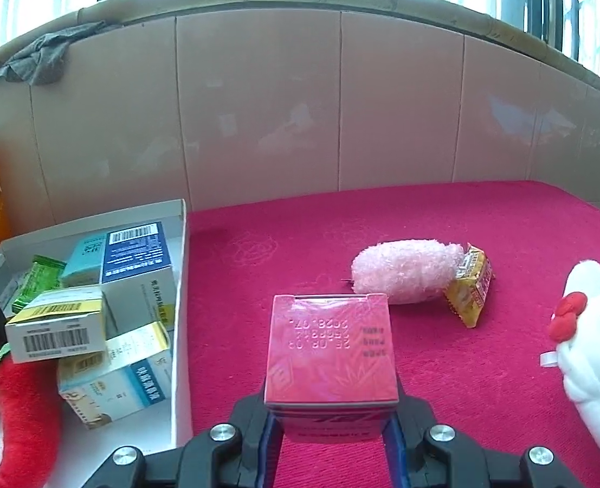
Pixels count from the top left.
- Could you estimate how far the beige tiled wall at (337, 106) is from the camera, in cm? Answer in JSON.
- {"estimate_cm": 40.1}
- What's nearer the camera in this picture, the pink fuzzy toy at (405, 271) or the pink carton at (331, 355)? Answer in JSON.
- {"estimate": "pink carton"}
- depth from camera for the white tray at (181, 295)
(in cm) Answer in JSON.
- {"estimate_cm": 19.7}
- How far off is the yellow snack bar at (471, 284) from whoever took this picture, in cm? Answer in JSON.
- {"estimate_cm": 20.5}
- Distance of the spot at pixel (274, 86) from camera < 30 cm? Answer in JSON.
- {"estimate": false}
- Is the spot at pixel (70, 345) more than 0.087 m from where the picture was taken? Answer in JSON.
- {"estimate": true}
